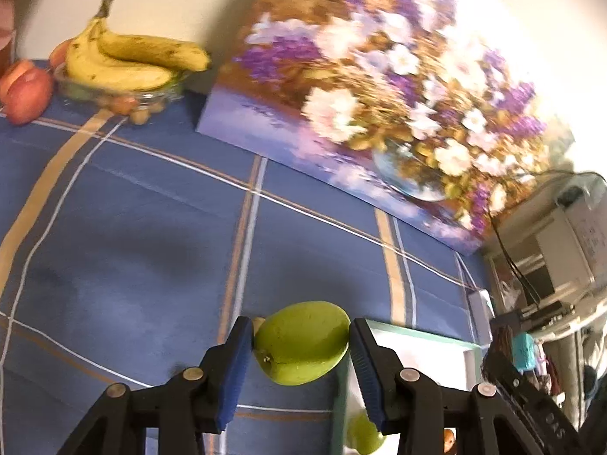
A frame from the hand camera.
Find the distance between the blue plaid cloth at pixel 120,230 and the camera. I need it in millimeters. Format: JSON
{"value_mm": 204}
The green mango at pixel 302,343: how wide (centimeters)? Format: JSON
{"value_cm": 4.7}
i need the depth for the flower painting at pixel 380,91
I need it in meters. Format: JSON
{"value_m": 0.277}
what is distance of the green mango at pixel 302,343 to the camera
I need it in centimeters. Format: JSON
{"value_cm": 11.1}
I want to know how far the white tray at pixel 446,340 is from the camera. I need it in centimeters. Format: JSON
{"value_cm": 32.4}
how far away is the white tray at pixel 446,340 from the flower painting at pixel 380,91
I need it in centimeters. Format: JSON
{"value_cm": 34.8}
